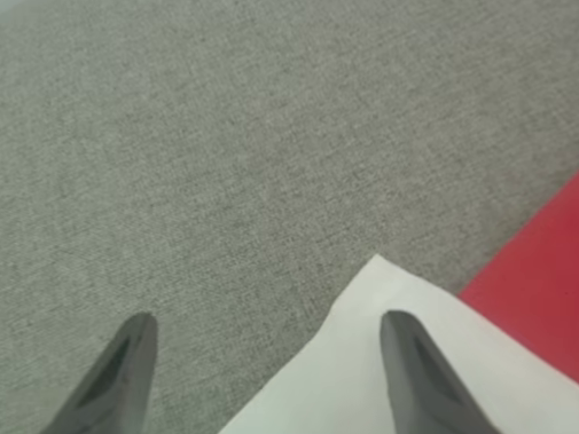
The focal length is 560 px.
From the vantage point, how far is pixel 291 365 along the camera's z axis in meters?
0.140

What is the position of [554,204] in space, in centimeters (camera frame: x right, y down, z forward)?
(6.5, -0.3, 14.2)

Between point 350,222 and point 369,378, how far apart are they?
0.153ft

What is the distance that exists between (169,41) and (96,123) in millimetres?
42

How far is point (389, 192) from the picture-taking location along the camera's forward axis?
0.163 m

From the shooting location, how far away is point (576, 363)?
4.77 inches

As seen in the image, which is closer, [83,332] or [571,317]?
[571,317]

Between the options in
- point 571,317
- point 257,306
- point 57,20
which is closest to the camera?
point 571,317

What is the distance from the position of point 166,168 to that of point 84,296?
49mm

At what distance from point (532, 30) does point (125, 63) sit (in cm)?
14.0

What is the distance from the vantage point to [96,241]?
0.174 metres

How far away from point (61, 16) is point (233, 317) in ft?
0.555

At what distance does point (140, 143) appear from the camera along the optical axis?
0.193 meters

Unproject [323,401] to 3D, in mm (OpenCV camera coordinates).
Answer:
(9, 45, 132)

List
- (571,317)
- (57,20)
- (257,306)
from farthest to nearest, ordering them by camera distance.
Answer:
(57,20) > (257,306) > (571,317)

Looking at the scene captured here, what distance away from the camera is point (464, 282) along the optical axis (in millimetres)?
145

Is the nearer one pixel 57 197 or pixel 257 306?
pixel 257 306

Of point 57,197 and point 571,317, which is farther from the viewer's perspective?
point 57,197

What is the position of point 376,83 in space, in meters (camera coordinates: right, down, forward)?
(0.027, -0.041, 0.186)

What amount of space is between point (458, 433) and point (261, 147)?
0.121m

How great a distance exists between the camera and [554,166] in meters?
0.158

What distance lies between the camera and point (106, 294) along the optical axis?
0.536 ft

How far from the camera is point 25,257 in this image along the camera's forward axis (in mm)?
177
